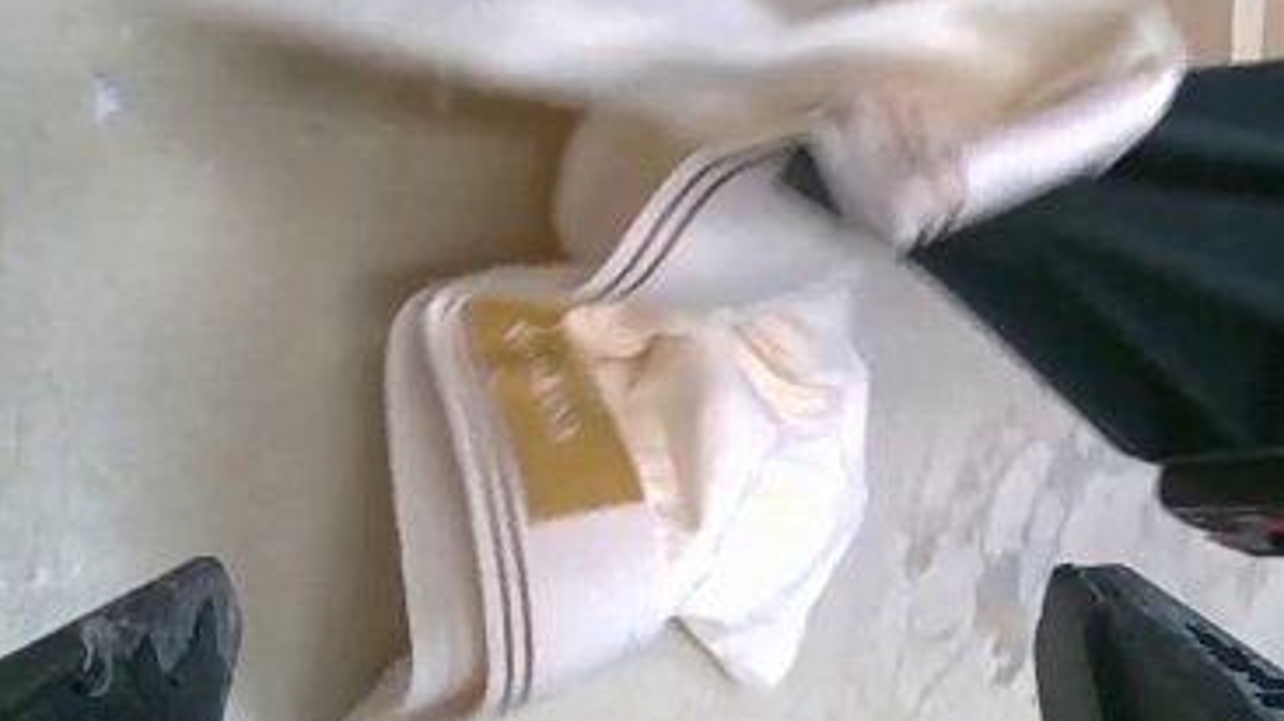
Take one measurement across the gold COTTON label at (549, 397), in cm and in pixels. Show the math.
Physical size ~ 4.1 cm
Endpoints: (518, 302), (588, 511)
Apparent size = sqrt((588 - 518)**2 + (511 - 302)**2) = 220 px
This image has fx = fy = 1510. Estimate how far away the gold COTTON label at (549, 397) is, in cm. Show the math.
Depth = focal length * physical size / apparent size = 1510 * 4.1 / 220 = 28.1 cm
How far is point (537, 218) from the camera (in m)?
0.341
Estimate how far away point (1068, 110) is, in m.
0.184
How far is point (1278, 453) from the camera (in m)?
0.217
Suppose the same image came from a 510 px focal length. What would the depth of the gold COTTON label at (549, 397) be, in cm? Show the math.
Depth = focal length * physical size / apparent size = 510 * 4.1 / 220 = 9.5 cm
